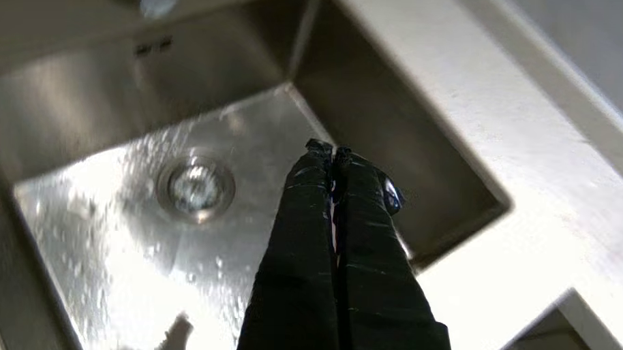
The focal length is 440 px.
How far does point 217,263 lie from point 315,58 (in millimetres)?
345

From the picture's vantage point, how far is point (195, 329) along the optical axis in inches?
22.17

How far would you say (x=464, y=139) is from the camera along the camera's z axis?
54.3 centimetres

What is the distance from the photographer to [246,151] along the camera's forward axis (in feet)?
2.327

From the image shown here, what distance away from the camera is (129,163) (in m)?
0.650

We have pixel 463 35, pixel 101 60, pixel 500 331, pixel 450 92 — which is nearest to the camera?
pixel 500 331

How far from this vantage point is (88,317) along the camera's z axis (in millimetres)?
534

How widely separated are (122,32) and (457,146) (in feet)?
1.357

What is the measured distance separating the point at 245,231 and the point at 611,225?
457mm

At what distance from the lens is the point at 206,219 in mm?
640

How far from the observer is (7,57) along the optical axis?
1.503 ft

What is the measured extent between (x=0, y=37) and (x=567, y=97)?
2.200ft

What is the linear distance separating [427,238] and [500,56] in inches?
10.53

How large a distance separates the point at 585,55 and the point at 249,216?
1.571 feet

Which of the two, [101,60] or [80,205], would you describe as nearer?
[101,60]

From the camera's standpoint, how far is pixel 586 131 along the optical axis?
58.9 cm

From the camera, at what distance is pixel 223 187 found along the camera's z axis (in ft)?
2.201

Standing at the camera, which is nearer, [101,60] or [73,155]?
[101,60]

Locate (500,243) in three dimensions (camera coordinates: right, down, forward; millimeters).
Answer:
(199, 74, 481)

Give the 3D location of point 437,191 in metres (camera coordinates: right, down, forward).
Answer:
(0.165, 0.024, 0.597)

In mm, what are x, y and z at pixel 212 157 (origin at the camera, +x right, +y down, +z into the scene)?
(-155, -25, 690)

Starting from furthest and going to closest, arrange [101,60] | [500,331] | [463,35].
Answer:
[463,35] → [101,60] → [500,331]
